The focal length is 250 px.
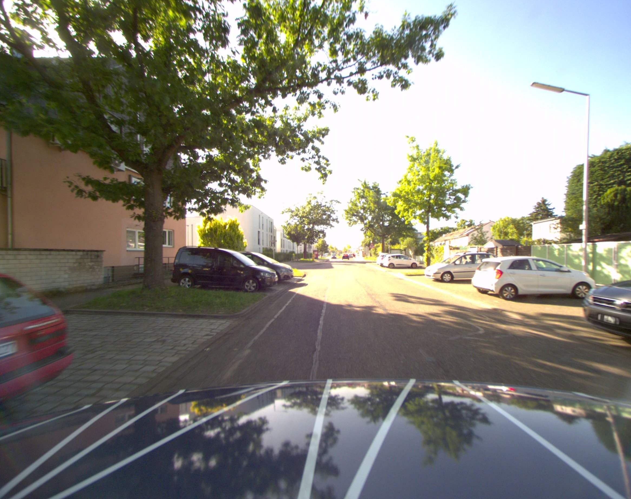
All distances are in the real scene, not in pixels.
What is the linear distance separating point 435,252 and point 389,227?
824 centimetres

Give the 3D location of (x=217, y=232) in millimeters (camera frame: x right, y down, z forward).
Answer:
(-8082, -1369, 21087)

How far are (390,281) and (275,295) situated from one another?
7.29 m

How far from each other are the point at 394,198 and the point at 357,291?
8.28m

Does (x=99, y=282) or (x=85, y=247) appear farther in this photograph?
(x=85, y=247)

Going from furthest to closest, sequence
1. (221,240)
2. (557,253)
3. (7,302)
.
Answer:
(221,240) → (557,253) → (7,302)

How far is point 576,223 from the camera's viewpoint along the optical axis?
496 inches

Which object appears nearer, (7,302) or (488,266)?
(7,302)

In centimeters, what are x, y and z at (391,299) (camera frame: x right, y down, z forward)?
(272, 179, 853)

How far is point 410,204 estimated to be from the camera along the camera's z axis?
1611cm

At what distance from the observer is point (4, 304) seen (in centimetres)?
253

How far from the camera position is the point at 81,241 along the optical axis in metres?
12.2

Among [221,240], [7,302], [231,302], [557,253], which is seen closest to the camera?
[7,302]

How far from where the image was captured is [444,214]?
18.0m

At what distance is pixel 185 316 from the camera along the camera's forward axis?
6.56 meters

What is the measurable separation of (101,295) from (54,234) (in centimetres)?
439

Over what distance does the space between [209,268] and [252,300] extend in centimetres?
282

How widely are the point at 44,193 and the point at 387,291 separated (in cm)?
1474

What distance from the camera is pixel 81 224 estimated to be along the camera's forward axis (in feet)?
40.1

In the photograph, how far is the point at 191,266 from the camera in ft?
34.0

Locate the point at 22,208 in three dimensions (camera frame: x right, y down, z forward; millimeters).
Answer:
(-11015, -1531, 10027)

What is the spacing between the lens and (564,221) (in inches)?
529
